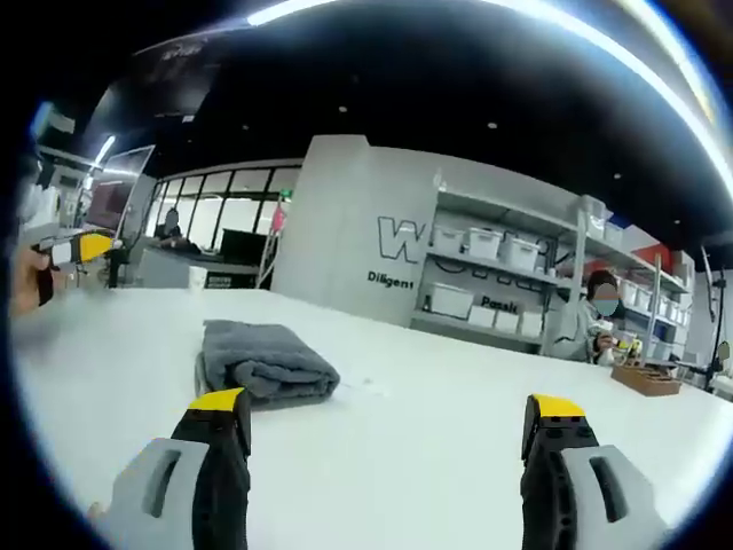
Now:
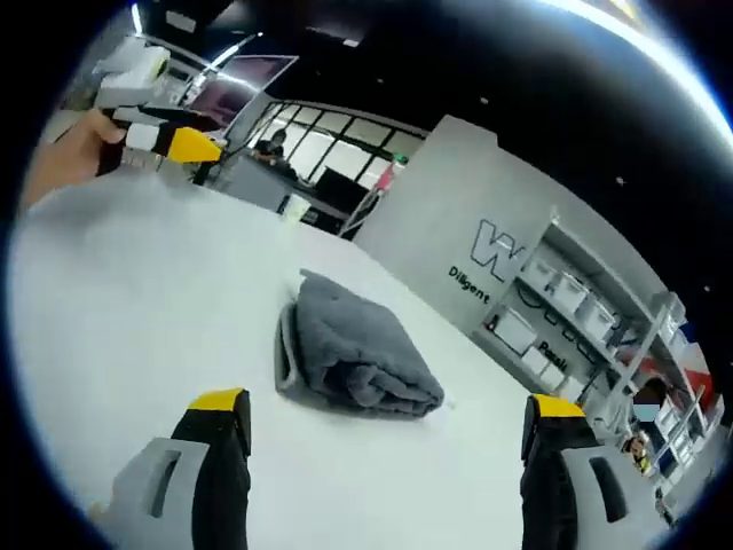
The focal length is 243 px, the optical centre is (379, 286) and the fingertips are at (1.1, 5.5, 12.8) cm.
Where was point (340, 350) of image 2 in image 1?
[225, 359]
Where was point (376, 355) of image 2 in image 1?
[254, 354]
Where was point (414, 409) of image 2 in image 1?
[316, 390]
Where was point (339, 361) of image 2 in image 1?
[226, 367]
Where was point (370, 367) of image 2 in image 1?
[247, 362]
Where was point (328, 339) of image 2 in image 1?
[216, 355]
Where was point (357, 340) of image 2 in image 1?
[240, 349]
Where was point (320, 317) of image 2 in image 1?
[214, 346]
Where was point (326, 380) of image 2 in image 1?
[227, 386]
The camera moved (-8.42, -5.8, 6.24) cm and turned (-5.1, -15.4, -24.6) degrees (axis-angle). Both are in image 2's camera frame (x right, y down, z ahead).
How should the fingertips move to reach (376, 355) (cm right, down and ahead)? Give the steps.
Same point in image 1: (254, 354)
Lens distortion: significant, but it mostly cancels in the depth
With the camera's turn undone = (254, 354) rotated by (5.1, 15.4, 24.6) degrees = (317, 288)
Disparity in y = 288 - 355 = -67 px
Pixels from centre = 288 - 286 = 2 px
Depth = (focal length * move down - pixels from centre * move ahead) / disparity = (243 * (-5.8) - 2 * 6.24) / (-67) = (-1409.4 - 12.48) / (-67) = -1421.88 / (-67) = 21.2 cm
Right of the camera: about -0.3 cm
Down from the camera: about 6.3 cm
Offset = (right, down, depth) - fingertips = (-0.3, 6.3, 21.2) - (1.1, 5.5, 12.8) = (-1.4, 0.8, 8.4) cm
Between the fingers? no
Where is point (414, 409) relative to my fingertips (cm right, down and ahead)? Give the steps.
Same point in image 1: (316, 390)
Lens distortion: too large to triangulate
Depth by eye: about 24.1 cm
Right of the camera: about 3.8 cm
Down from the camera: about 13.6 cm
Offset = (right, down, depth) - fingertips = (3.8, 13.6, 24.1) - (1.1, 5.5, 12.8) = (2.7, 8.1, 11.3) cm
Between the fingers? no
